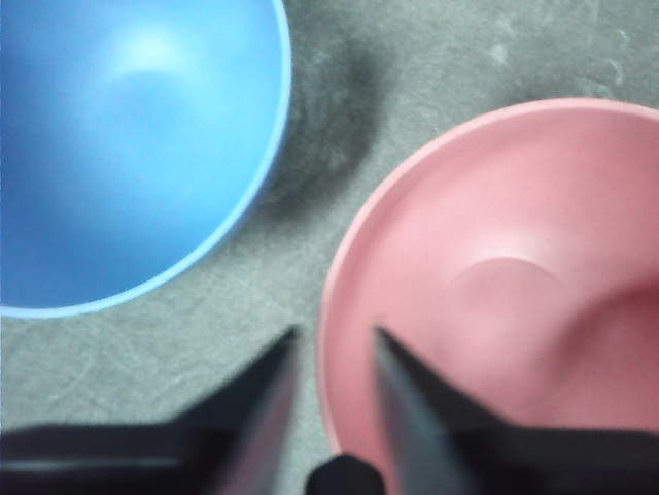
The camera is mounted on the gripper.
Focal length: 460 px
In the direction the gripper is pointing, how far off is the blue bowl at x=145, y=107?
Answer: 9.4 centimetres
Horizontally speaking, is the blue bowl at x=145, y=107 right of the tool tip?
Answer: no
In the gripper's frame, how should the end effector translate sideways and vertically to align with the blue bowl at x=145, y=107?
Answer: 8.3 centimetres left, 5.5 centimetres up
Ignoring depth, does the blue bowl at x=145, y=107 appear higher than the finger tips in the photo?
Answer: yes
